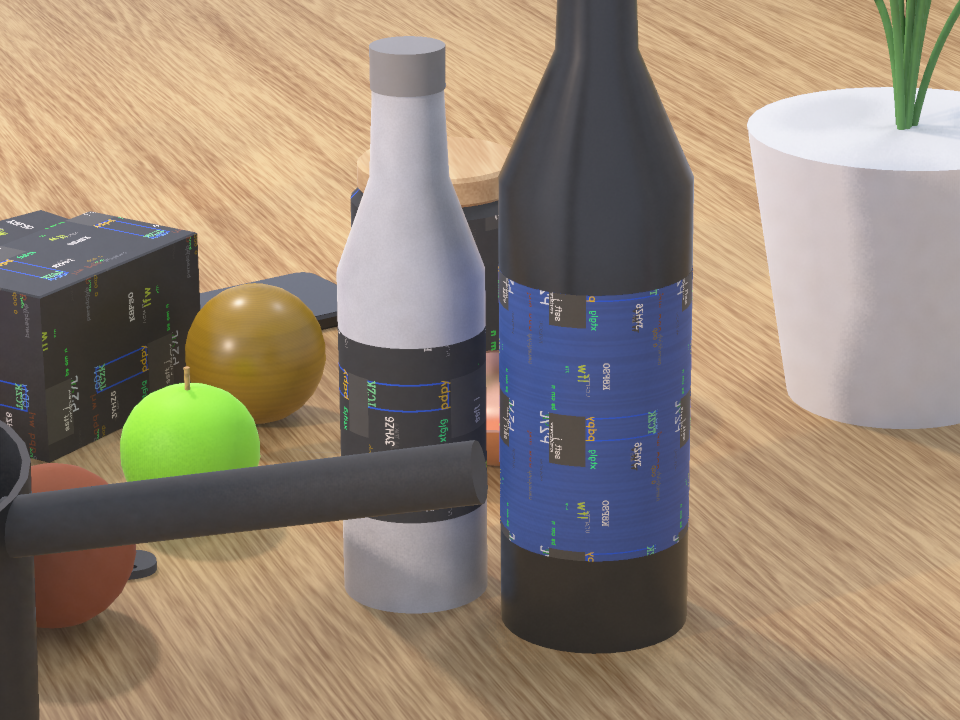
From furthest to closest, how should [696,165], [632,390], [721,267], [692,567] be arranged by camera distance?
[696,165]
[721,267]
[692,567]
[632,390]

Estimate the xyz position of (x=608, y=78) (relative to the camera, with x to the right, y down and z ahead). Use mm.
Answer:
(48, -106, 1146)

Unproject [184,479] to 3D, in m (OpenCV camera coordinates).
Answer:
(-0.102, 0.041, 1.047)

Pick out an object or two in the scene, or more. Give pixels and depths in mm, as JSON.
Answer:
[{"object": "box", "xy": [91, 326], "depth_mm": 1410}]

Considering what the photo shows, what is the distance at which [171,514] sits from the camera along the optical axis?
104.2 cm

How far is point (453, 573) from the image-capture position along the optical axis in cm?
124.3

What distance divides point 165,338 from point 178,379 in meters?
0.025

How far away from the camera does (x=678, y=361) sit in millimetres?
1182

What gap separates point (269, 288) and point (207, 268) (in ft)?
0.811

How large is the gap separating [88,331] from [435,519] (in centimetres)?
25.4

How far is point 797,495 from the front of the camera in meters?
1.359

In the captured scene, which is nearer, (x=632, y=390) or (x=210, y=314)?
(x=632, y=390)

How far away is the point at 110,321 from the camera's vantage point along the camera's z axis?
1421 millimetres

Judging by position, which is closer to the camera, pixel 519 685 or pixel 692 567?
pixel 519 685

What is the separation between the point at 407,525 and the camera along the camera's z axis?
1.230 m

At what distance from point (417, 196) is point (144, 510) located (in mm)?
212

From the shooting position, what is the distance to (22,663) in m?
1.085

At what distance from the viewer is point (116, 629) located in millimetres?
1231
